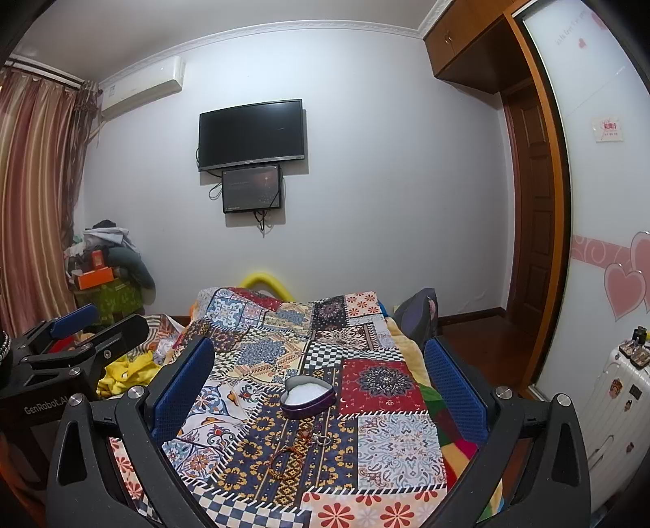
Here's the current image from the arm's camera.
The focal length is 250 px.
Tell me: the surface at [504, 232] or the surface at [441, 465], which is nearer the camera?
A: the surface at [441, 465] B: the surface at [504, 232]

A: the surface at [441, 465]

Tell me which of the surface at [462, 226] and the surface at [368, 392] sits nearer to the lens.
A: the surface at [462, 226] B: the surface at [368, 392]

B: the surface at [368, 392]

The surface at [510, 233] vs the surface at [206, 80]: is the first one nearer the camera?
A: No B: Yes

A: No

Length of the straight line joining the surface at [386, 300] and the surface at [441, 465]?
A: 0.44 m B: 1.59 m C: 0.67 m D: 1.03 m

B: 1.59 m

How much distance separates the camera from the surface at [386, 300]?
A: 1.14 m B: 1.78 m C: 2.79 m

B: 1.78 m

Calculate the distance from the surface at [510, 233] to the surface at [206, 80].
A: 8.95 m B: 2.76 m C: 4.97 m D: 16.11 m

B: 2.76 m

